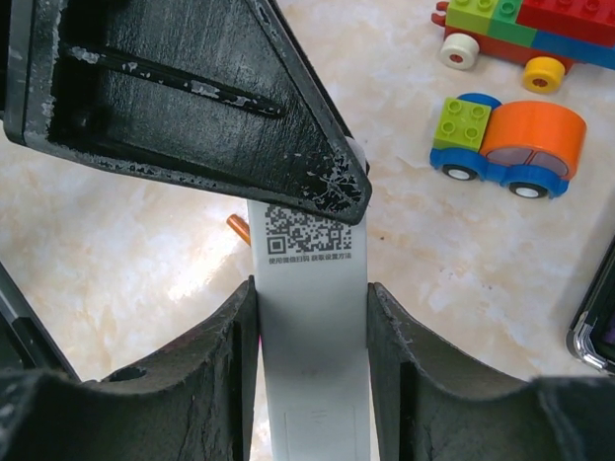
<question>Which of these two is further from the camera: the spot at pixel [508, 355], the spot at pixel [100, 326]? Tell me briefly.</question>
<answer>Farther: the spot at pixel [100, 326]</answer>
<question>Estimate depth: the spot at pixel [266, 244]. Tell me briefly.</question>
<answer>0.130 m or so.</answer>
<question>in the picture how much farther away the spot at pixel [401, 171] is than the spot at pixel [142, 427]
Tell me briefly.</question>
<answer>Approximately 0.279 m.</answer>
<question>What depth does the camera see the spot at pixel [112, 393] at? Tell me briefly.</question>
<answer>Close to 0.042 m.</answer>
<question>What distance is the spot at pixel [435, 194] from the camera at? Tell me briefly.</question>
<answer>0.318 m from the camera.</answer>
<question>How far is the spot at pixel [266, 244] to the spot at pixel [508, 355]? Tell me briefly.</question>
<answer>About 0.228 m.</answer>
<question>Using depth, how far is the spot at pixel [435, 194] from the spot at pixel [401, 171]? Tell me briefly.</question>
<answer>About 0.032 m.</answer>
